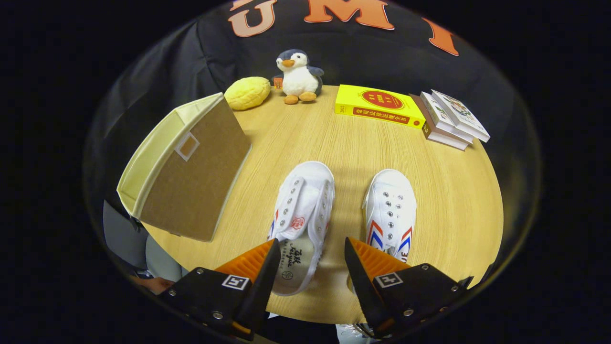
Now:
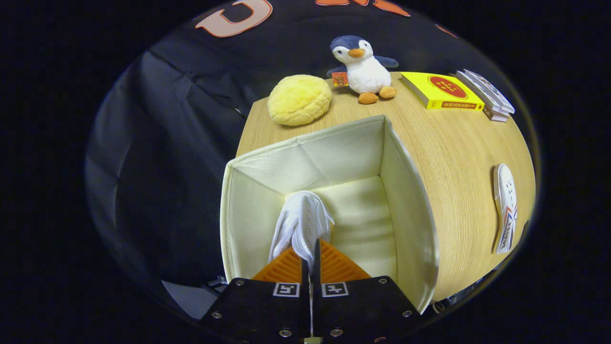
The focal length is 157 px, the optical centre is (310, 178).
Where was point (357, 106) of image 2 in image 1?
[281, 104]
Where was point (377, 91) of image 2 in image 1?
[298, 94]
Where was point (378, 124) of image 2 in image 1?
[221, 99]
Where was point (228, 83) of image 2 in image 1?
[230, 72]
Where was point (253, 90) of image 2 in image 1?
hidden
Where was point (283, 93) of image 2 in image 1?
[233, 86]
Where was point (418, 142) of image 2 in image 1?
[298, 131]
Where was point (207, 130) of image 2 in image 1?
hidden
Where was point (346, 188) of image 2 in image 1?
hidden
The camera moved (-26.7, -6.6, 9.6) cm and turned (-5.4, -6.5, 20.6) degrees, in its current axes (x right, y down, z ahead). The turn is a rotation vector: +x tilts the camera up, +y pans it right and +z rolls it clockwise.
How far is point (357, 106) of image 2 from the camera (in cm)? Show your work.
Match in image 1: (281, 104)
Lens distortion: too large to triangulate
Depth by eye ≈ 34.9 cm
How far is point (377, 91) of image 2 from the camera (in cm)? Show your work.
Match in image 1: (298, 94)
Lens distortion: too large to triangulate
Depth by eye ≈ 30.4 cm
